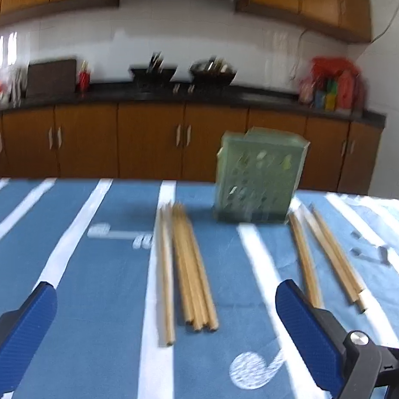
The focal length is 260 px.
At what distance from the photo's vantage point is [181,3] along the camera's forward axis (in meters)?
1.618

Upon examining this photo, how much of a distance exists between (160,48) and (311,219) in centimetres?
180.1

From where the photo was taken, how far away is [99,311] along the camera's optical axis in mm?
238

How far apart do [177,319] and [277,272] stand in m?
0.149

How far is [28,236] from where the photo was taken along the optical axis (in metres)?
0.332

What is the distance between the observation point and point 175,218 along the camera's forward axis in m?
0.422

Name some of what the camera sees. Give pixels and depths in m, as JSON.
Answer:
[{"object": "green perforated utensil holder", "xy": [259, 177], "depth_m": 0.397}]

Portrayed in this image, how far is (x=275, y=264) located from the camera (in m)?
0.339

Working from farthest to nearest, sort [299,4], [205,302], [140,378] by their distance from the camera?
[299,4]
[205,302]
[140,378]

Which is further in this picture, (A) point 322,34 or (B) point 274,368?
(A) point 322,34

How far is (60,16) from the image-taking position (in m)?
1.487

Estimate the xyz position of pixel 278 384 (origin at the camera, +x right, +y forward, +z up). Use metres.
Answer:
(0.074, 0.180, -0.157)

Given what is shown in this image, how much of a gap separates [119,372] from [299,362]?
164 mm

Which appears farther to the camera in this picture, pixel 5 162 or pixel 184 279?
pixel 5 162

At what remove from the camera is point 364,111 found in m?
1.821

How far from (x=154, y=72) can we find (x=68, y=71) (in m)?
0.754

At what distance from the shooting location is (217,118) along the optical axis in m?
1.483

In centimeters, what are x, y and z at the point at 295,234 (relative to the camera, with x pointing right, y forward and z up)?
(15.7, 40.9, -5.4)
